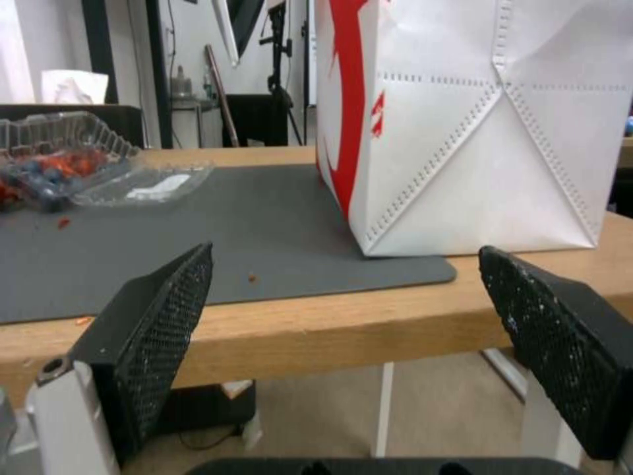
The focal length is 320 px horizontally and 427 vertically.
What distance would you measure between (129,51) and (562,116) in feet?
4.106

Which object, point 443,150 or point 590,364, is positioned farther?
point 443,150

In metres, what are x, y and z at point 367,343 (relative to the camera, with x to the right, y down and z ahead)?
(0.027, 0.042, 0.171)

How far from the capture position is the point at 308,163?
59.5cm

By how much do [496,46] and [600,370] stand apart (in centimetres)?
19.0

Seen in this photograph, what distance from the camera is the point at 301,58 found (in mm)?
2471

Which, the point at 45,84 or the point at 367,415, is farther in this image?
the point at 367,415

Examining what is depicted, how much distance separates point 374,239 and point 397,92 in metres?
0.076

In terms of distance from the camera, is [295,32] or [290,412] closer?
[290,412]

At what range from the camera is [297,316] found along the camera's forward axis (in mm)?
177

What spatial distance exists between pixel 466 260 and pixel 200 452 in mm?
1085

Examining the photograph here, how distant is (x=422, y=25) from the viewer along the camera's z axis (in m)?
0.200

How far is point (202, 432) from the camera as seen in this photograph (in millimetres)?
1108

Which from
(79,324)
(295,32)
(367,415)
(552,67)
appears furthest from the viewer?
(295,32)

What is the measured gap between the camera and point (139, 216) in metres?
0.332

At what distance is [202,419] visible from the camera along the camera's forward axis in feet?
3.654

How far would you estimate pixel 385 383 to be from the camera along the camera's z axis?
993mm

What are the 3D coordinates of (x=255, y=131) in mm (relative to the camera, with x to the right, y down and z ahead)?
(-498, -652, 2587)

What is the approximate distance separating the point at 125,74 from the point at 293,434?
3.535 feet

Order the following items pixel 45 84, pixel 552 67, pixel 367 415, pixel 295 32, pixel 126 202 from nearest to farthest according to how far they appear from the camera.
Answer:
pixel 552 67 → pixel 126 202 → pixel 45 84 → pixel 367 415 → pixel 295 32

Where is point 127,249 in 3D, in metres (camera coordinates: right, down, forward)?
(-0.157, 0.007, 0.263)

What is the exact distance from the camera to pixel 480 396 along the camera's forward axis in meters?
1.295

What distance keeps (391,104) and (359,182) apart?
0.048 meters
